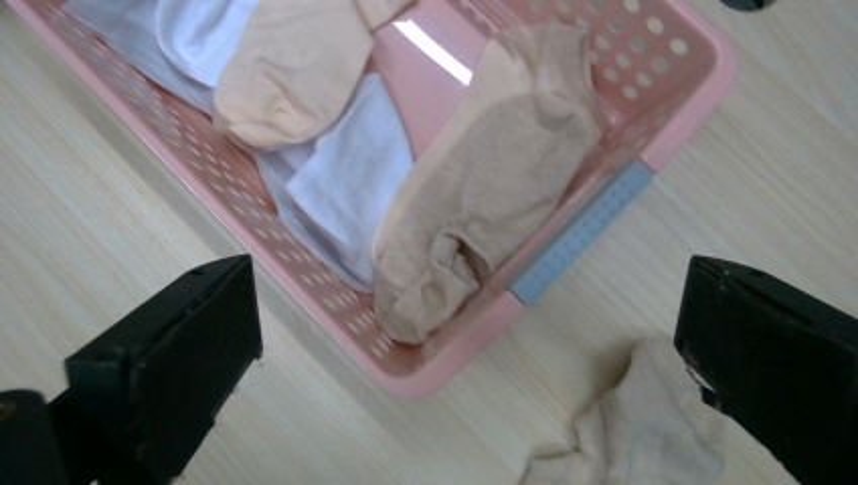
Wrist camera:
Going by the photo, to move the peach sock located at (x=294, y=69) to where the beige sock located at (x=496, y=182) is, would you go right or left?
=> Right
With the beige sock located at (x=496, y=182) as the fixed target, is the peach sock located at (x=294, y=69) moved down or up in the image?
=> Down
